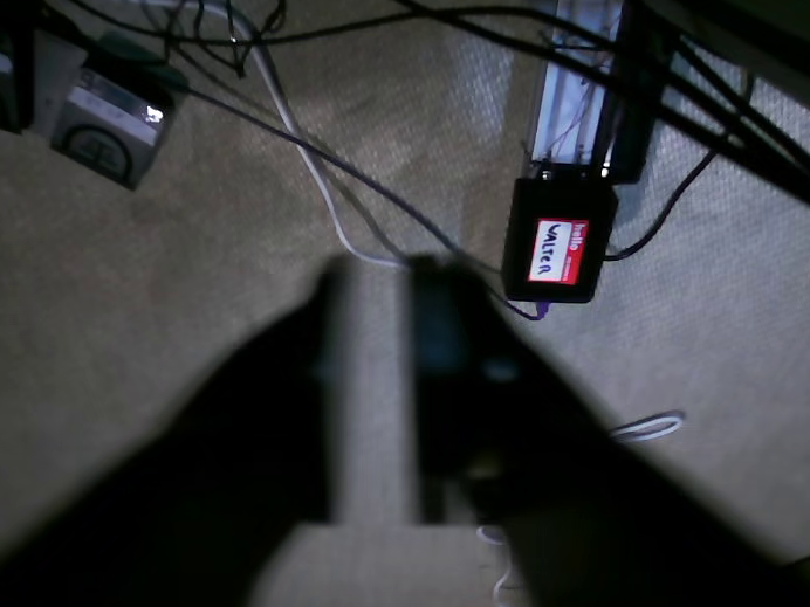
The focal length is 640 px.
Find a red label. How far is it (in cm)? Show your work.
Pixel: (558, 249)
Edges: (552, 283), (564, 219)
Size in the image = sqrt((564 - 552)^2 + (283 - 219)^2) = 65 px
Physical size ≈ 7.3 cm
Depth = focal length * physical size / size in the image = 640 * 7.3 / 65 = 71.9 cm
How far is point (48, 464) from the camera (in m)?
1.039
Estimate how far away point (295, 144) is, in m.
0.706
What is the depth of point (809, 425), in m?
0.957
